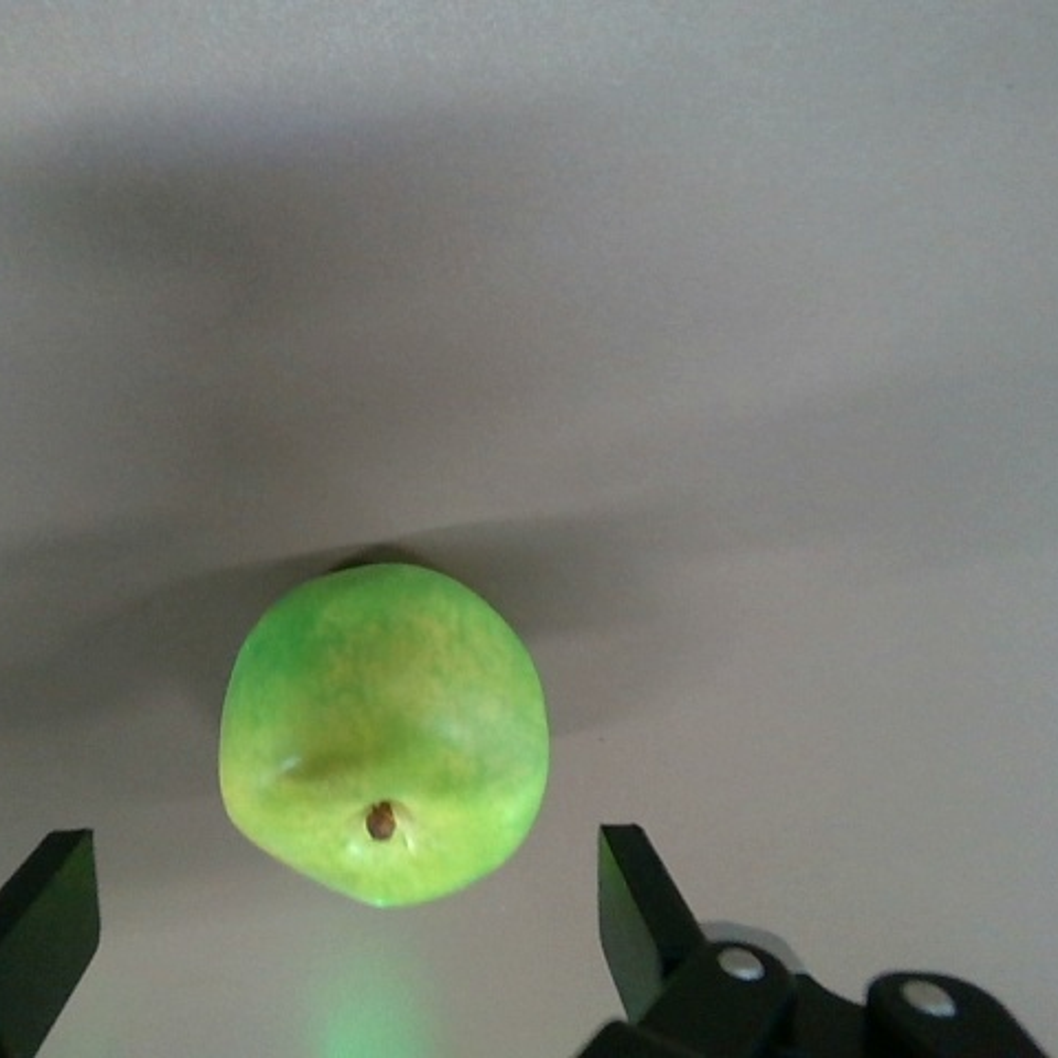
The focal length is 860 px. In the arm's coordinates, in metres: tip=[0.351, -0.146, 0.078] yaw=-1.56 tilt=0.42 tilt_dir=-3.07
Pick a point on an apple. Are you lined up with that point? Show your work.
Apple: at (384, 732)
Going straight down, the gripper lands at: (349, 765)
Gap right in the image ~ 0.008 m
Gap up in the image ~ 0.006 m
Image right, in the arm's axes = (cos(yaw), sin(yaw)) = (cos(-1.56), sin(-1.56)) = (0.011, -1.000)
Image up, in the arm's axes = (-sin(yaw), cos(yaw)) = (1.000, 0.011)
Move = gap right * image right + gap up * image up = 0.008 * (0.011, -1.000) + 0.006 * (1.000, 0.011) = (0.006, -0.008) m
Target = tip + move = (0.351, -0.146) + (0.006, -0.008) = (0.357, -0.154) m
Distance to move = sqrt(0.006**2 + (-0.008)**2) = 0.010 m
Lined up (within 0.02 m)? 0.010 < 0.02, so yes
